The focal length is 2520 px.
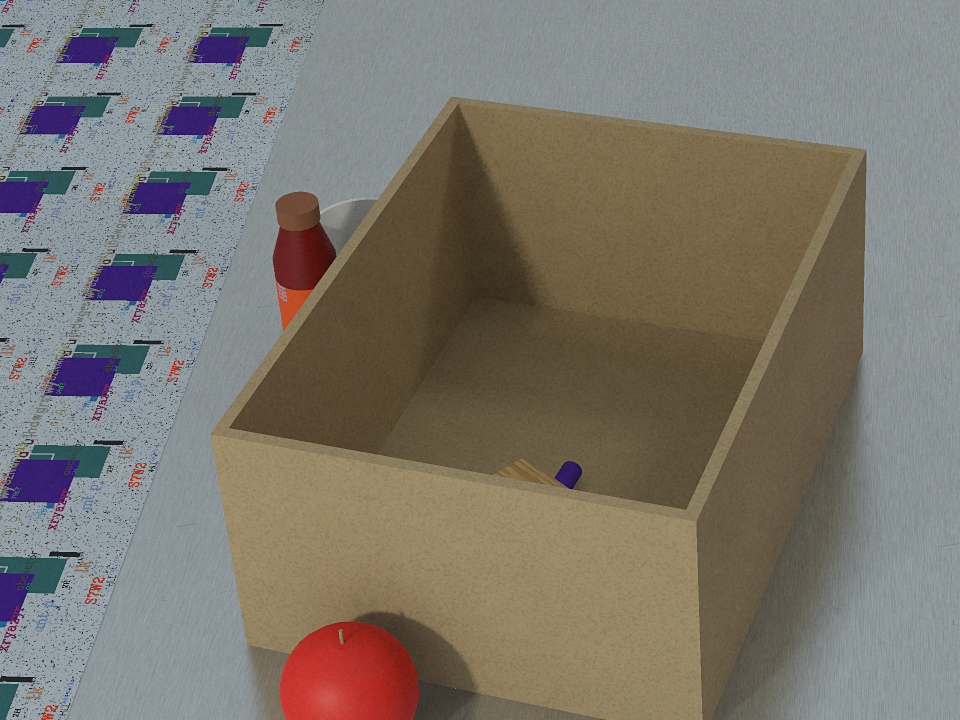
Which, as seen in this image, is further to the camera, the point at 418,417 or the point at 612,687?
the point at 418,417

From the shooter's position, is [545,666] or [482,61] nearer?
[545,666]

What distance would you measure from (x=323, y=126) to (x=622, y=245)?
39.4cm

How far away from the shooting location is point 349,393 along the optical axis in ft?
5.490

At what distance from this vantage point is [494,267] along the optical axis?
1859mm

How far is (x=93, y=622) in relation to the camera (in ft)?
8.448

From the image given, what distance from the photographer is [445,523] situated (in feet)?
4.825

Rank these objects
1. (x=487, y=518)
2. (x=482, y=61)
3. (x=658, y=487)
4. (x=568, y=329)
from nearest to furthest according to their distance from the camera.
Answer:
(x=487, y=518)
(x=658, y=487)
(x=568, y=329)
(x=482, y=61)

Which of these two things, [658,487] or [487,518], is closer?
[487,518]

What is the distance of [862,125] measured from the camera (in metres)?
2.041

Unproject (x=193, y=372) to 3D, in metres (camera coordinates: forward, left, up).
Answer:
(1.837, 0.209, -0.009)

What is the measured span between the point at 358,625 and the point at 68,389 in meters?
1.465

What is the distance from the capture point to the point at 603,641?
1.482 meters

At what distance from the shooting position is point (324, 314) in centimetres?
161.2

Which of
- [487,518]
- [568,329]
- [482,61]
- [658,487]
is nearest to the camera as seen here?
[487,518]

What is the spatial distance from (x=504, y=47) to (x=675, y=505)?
0.642m

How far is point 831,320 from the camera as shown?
1671mm

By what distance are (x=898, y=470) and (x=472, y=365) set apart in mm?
319

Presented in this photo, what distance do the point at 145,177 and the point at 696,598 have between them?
76.57 inches

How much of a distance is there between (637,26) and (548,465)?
2.005 ft

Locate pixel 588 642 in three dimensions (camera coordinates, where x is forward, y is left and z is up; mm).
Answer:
(1487, -64, -166)

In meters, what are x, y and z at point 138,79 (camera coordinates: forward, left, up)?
(3.468, 0.469, 0.386)

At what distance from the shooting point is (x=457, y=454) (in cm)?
173.2
